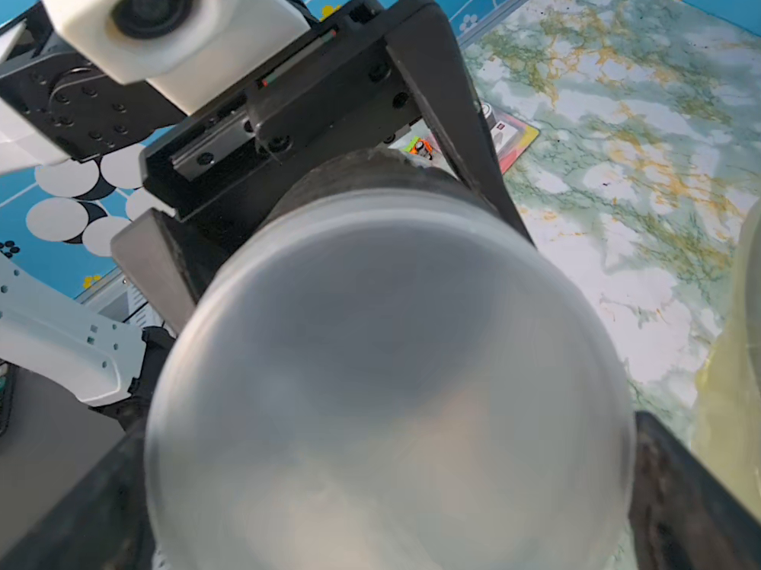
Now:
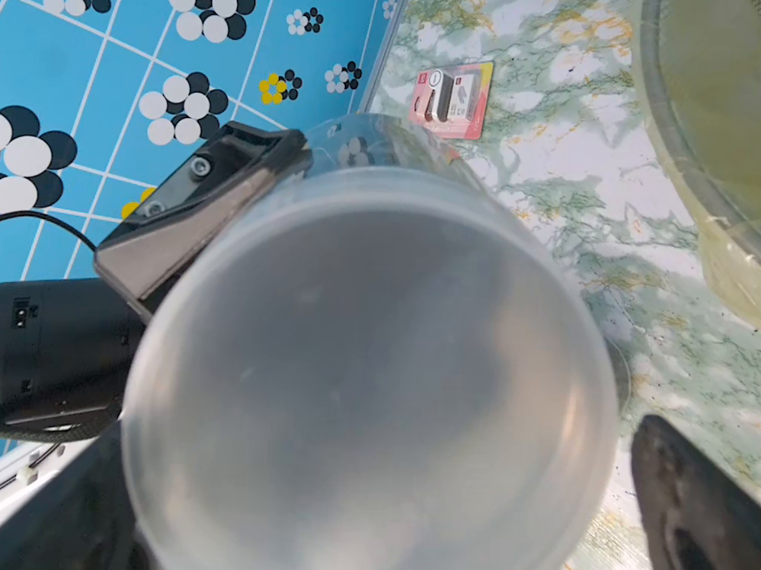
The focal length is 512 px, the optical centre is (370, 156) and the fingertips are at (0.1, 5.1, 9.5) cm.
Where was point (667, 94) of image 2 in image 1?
out of view
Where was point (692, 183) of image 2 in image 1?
[757, 359]
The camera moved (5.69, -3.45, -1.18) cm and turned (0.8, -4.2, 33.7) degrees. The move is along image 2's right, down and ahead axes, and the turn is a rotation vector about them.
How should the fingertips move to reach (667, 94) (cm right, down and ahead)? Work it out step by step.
Same point in image 1: out of view, so can't triangulate
Estimated depth ≈ 21.9 cm
Right of the camera ≈ 12.6 cm
Down from the camera ≈ -2.5 cm
Offset = (right, down, depth) − fingertips = (12.6, -2.5, 21.9) − (0.1, 5.1, 9.5) = (12.5, -7.6, 12.4) cm
Between the fingers? no
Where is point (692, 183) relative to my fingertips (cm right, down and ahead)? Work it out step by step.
Same point in image 1: (757, 359)
Lens distortion: small
Corrected for the turn = (757, 359) rotated by (-0.8, 4.2, -33.7) degrees = (874, 103)
Shift in x = 874 − 692 = 182 px
Pixels from centre = 874 − 370 = 504 px
Depth = (focal length × move right − pixels from centre × move ahead) ÷ shift = (512 × 5.69 − 504 × (-1.18)) ÷ 182 = (2913.28 − (-594.72)) ÷ 182 = 3508 ÷ 182 = 19.3 cm
Right of the camera = (x − centre x) × depth ÷ focal length = (692 − 370) × 19.3 ÷ 512 = 12.1 cm
Down from the camera = (y − centre y) × depth ÷ focal length = (183 − 156) × 19.3 ÷ 512 = 1.0 cm
Offset = (right, down, depth) − fingertips = (12.1, 1.0, 19.3) − (0.1, 5.1, 9.5) = (12.0, -4.1, 9.8) cm
Between the fingers? no
